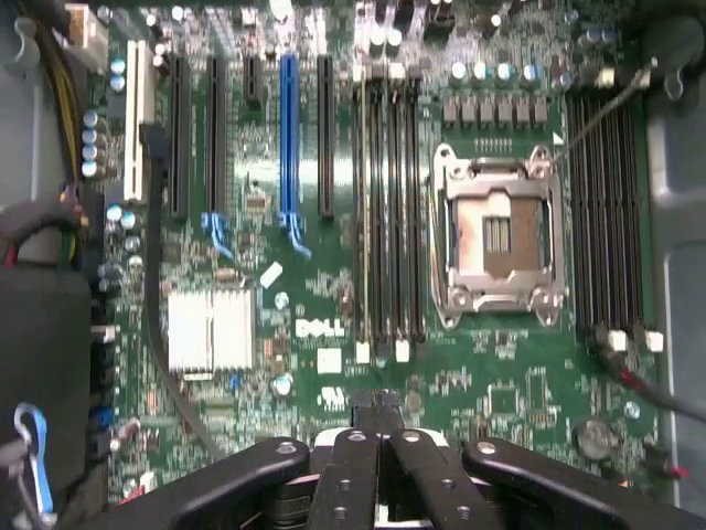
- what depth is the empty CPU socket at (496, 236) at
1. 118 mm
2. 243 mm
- 2.
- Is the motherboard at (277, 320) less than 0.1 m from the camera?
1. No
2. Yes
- 1.
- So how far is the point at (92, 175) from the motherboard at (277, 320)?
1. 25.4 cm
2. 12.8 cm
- 2.
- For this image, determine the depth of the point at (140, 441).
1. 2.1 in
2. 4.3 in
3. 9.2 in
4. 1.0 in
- 3.
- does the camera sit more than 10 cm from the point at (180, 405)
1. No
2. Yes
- 2.
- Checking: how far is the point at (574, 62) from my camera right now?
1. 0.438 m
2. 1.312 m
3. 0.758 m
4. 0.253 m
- 4.
